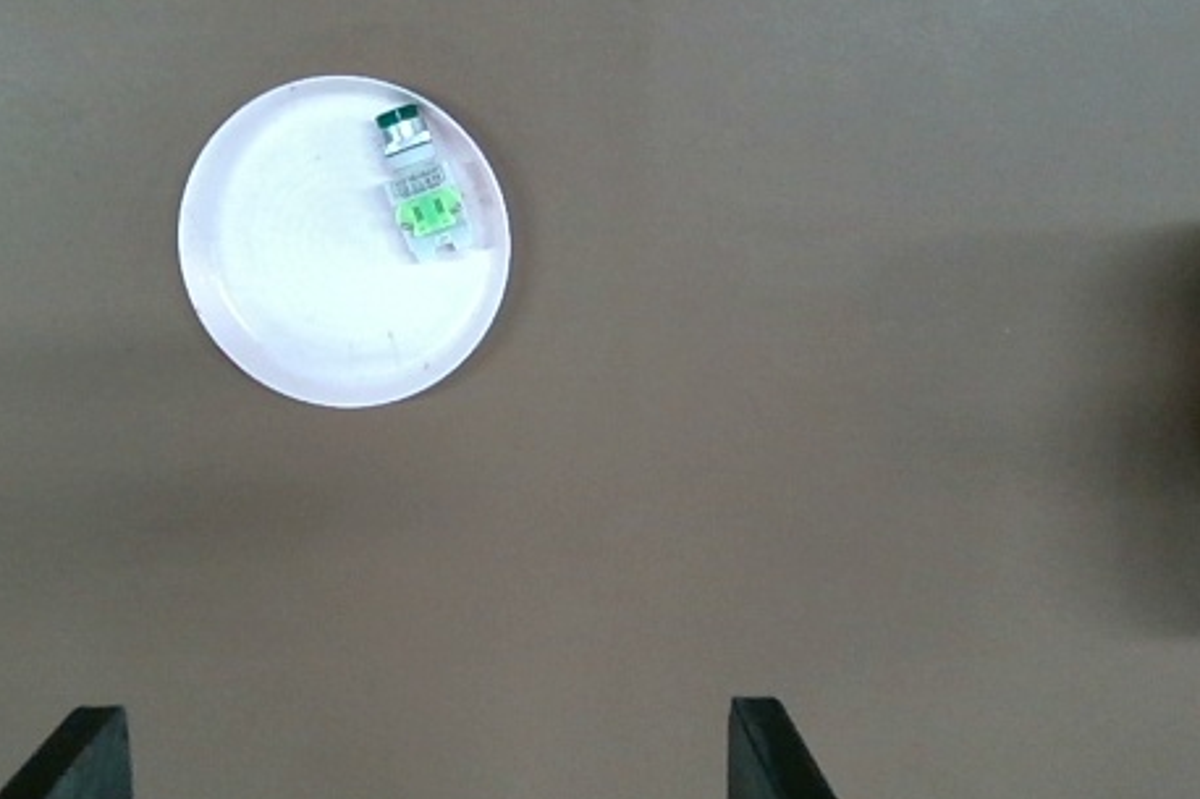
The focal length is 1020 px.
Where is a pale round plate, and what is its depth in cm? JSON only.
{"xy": [302, 276], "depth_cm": 58.5}
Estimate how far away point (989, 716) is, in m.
0.63
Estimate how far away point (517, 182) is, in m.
0.57
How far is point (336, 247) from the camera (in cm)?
58.2
